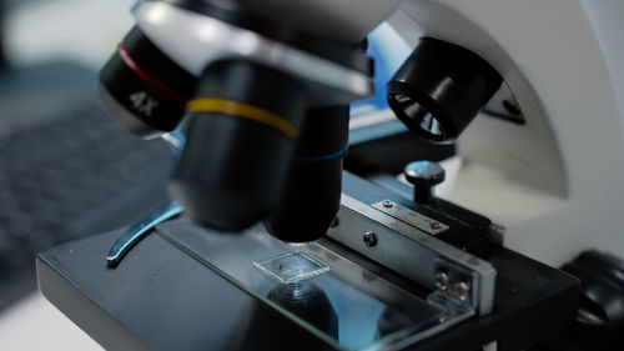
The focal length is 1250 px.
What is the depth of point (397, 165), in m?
0.40
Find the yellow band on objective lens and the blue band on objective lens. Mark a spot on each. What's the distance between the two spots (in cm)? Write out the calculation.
Yellow band on objective lens: pixel (243, 113), depth ≈ 24.4 cm
Blue band on objective lens: pixel (321, 158), depth ≈ 28.1 cm
Difference across the image ≈ 1.8 cm
Depth difference = 28.1 − 24.4 = 3.7 cm
Distance = √(difference across the image² + depth difference²) = √(1.8² + 3.7²) = 4.1 cm
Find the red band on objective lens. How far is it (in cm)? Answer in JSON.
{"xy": [149, 76], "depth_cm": 26.6}
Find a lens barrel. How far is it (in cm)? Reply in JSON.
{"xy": [238, 144], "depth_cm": 24.2}
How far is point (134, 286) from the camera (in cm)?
32.4
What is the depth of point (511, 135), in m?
0.37
